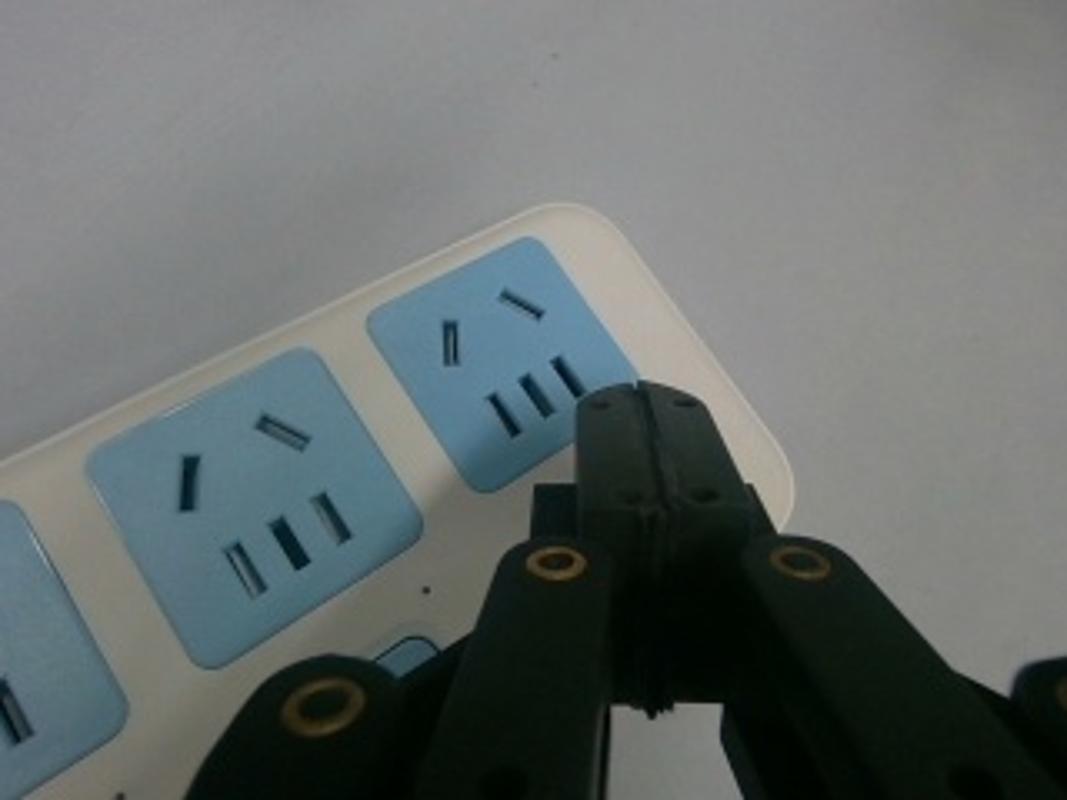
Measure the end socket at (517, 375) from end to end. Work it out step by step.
Real size: about 3.4 cm
Opposite edges: (447, 270), (563, 445)
Size in pixels = sqrt((563 - 447)^2 + (445 - 270)^2) = 210 px
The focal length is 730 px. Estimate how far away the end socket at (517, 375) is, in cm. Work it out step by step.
Distance = focal length * real size / size in pixels = 730 * 3.4 / 210 = 11.8 cm
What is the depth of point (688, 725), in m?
0.131
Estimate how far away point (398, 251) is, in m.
0.153
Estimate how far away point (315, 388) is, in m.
0.107
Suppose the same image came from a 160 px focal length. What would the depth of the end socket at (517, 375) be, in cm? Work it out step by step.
Distance = focal length * real size / size in pixels = 160 * 3.4 / 210 = 2.6 cm
